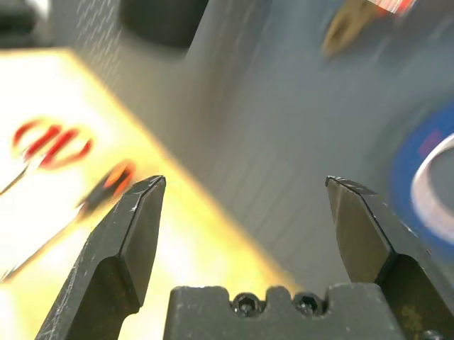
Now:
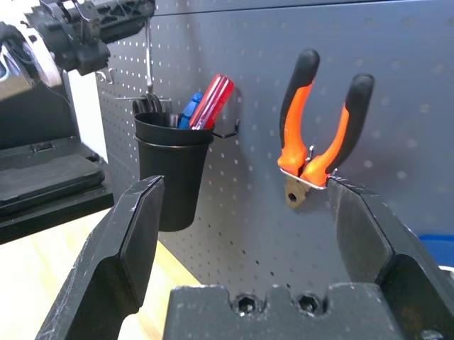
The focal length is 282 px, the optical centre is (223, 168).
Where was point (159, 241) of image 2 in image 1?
[116, 101]
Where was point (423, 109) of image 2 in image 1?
out of view
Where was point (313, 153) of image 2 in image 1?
out of view
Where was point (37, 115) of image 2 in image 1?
out of view
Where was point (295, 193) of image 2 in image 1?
[349, 19]
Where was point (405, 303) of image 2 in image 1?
on the gripper
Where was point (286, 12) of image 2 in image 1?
out of view
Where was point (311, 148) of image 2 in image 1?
out of view
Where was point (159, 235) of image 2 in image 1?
[118, 92]
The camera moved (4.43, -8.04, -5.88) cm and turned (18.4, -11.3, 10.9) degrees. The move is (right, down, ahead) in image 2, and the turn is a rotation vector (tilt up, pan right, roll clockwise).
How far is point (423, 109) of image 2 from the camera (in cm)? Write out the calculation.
Same point in image 1: out of view, so can't triangulate
Estimated depth ≈ 18.3 cm
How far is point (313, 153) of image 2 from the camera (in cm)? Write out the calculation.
Same point in image 1: out of view, so can't triangulate
Estimated depth ≈ 25.5 cm
